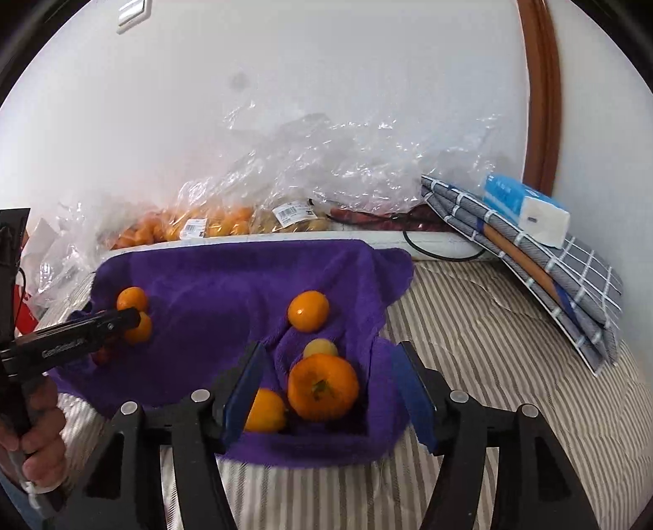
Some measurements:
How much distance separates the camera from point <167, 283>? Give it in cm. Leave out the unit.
27.4

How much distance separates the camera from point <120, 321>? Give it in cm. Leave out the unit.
15.4

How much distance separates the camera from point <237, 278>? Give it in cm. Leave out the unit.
27.5

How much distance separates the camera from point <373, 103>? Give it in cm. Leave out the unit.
35.9

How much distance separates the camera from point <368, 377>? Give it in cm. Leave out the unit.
14.5

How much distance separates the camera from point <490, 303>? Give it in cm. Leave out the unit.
22.9

